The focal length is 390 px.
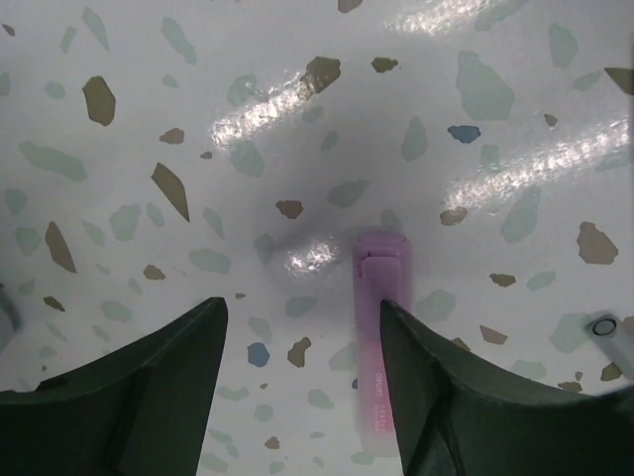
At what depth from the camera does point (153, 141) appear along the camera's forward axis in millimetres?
160

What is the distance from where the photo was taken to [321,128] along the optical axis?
147 mm

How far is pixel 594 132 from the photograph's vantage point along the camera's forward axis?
13.3 centimetres

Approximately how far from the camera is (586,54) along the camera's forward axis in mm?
124

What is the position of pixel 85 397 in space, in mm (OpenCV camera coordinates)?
(-37, 25, 60)

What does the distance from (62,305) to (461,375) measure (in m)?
0.21

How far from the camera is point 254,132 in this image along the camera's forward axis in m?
0.15

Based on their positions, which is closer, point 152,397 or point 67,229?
point 152,397

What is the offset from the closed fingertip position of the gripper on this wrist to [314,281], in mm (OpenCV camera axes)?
(4, -6, 26)

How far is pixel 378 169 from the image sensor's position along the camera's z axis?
0.15m

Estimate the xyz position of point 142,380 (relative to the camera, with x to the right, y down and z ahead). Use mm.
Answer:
(-37, 28, 78)

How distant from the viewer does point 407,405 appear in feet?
0.34

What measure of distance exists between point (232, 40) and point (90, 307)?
15.5cm

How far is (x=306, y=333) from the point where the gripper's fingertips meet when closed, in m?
0.04

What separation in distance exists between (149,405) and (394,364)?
7.0 centimetres

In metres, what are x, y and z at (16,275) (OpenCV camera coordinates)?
(-0.163, 0.018, 0.202)

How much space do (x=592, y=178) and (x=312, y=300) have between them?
4.78 inches

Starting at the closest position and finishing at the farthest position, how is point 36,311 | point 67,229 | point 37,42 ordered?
point 37,42
point 67,229
point 36,311

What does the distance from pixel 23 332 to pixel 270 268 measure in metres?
0.16

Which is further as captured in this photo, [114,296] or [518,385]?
[114,296]

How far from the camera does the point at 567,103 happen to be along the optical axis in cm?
13.1

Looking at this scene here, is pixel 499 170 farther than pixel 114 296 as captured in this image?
No

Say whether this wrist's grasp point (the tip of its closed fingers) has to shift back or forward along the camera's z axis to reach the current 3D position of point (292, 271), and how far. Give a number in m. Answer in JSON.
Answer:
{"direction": "forward", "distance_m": 0.026}

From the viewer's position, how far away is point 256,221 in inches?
6.59

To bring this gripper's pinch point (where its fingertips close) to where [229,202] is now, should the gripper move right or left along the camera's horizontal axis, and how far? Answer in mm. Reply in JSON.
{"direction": "left", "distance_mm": 32}

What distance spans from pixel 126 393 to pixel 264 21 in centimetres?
12.5

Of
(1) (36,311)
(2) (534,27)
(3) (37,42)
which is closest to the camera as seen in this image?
(2) (534,27)
